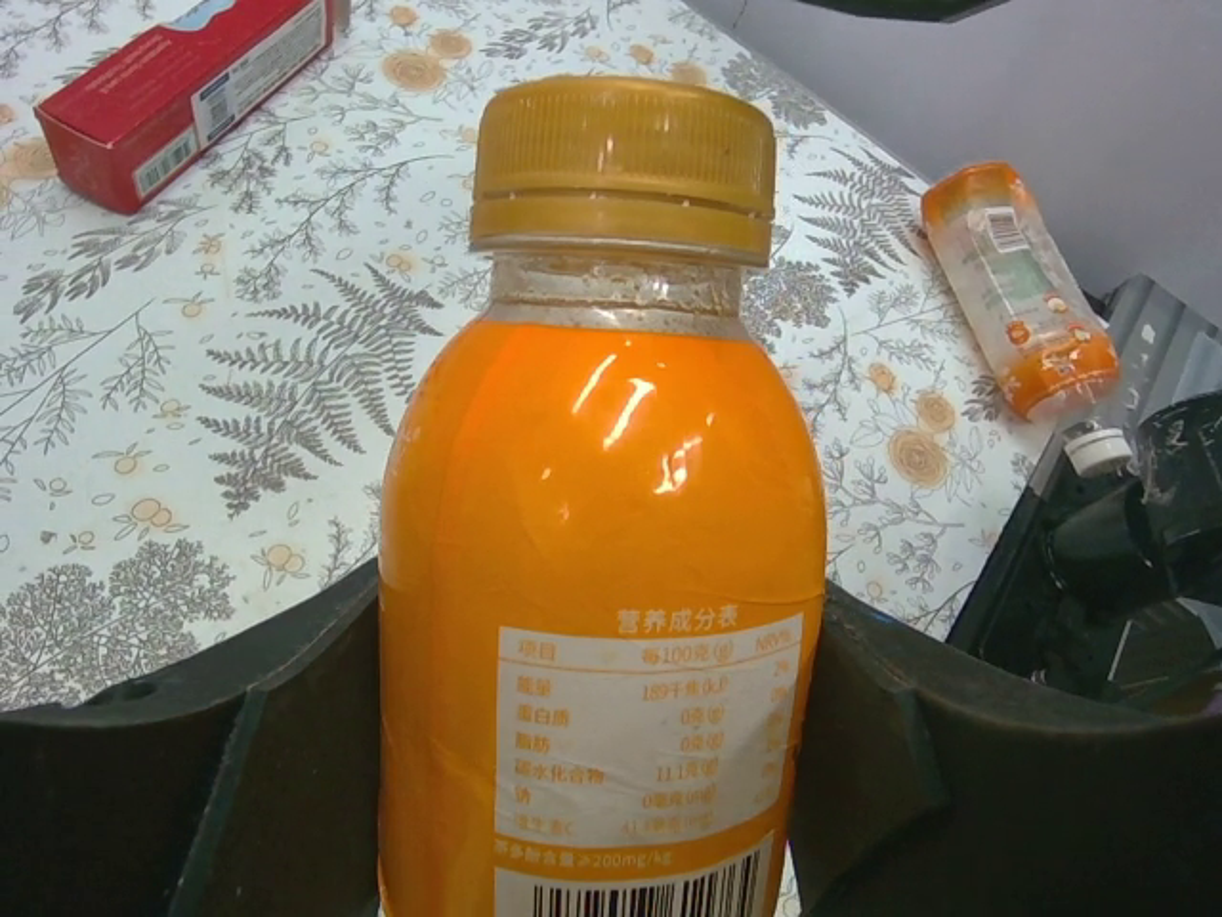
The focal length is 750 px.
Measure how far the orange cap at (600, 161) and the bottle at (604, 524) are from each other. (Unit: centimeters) 4.0 centimeters
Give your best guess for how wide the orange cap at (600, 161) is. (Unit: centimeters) 1.7 centimeters
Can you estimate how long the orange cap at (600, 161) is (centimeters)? 3.6 centimeters
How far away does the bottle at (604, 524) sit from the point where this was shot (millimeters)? 79 millimeters
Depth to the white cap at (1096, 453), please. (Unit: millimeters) 438 millimeters
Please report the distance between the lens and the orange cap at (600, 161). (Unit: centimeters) 8.2 centimeters
